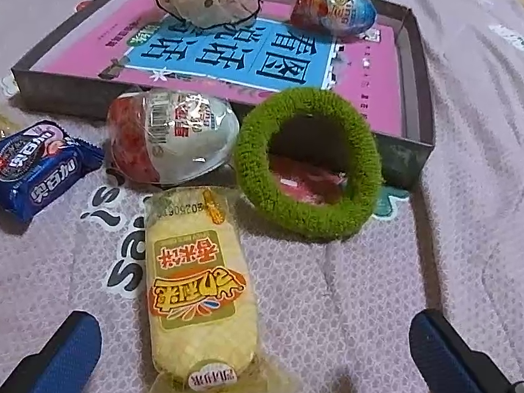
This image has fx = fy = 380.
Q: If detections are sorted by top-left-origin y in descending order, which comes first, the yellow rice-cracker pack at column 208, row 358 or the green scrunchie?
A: the yellow rice-cracker pack
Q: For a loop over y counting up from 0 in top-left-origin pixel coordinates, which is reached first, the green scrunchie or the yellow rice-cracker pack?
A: the green scrunchie
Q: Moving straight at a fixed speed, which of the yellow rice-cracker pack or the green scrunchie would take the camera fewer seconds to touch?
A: the yellow rice-cracker pack
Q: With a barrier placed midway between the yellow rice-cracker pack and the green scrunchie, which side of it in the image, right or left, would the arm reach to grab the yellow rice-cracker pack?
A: left
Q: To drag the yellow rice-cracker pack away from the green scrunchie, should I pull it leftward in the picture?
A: yes
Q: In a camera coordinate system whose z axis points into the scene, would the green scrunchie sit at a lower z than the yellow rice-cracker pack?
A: no
